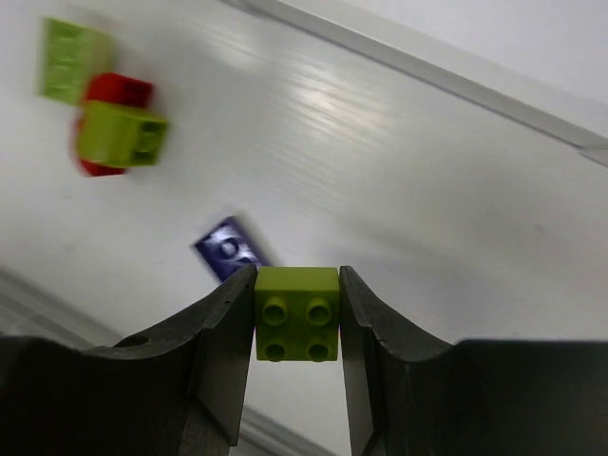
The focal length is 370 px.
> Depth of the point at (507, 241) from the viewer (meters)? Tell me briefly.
The distance between the lens and the point at (507, 241) is 0.204 m.
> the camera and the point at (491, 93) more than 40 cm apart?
no
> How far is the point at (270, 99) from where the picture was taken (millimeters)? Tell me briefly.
From the lens, the point at (270, 99) is about 218 mm away.
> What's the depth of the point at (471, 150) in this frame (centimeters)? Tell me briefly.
In camera coordinates, the point at (471, 150) has a depth of 19.9 cm.
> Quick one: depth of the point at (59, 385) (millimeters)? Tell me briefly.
Along the camera's viewing axis, the point at (59, 385) is 39 mm out.
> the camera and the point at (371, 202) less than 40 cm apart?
yes
